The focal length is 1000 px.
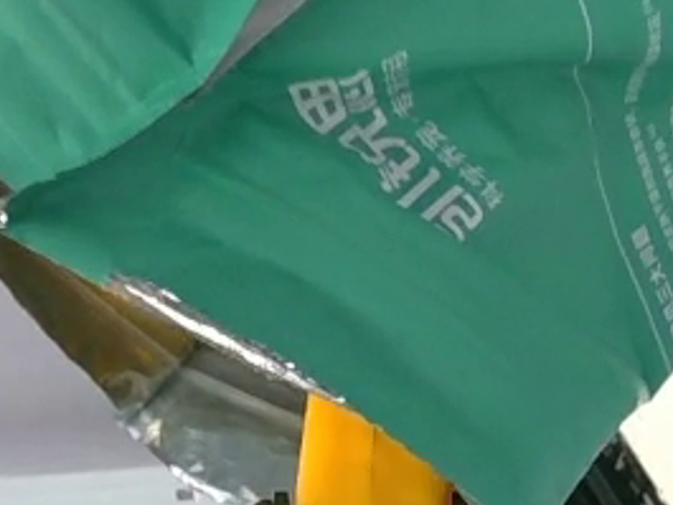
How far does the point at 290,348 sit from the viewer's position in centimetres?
13.4

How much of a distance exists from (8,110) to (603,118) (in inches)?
3.72

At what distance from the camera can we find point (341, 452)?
140mm

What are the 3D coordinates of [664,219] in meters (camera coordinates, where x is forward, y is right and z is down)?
(0.180, 0.060, -0.006)

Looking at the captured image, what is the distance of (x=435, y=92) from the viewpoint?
0.513 ft

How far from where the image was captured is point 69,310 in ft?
0.720

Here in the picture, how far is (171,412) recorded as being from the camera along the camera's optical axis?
22.5 centimetres

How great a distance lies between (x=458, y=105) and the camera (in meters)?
0.158

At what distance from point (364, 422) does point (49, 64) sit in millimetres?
64

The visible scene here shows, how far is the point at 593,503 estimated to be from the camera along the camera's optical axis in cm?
50.7

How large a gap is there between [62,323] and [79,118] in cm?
9.8

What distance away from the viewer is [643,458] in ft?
1.567

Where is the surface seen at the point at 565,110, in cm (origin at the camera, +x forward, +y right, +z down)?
(16.7, 3.8, -2.3)

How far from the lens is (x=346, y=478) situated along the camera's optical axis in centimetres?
13.6

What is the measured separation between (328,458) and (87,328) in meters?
0.098

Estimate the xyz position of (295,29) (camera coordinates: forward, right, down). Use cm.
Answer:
(14.7, -0.5, -3.1)
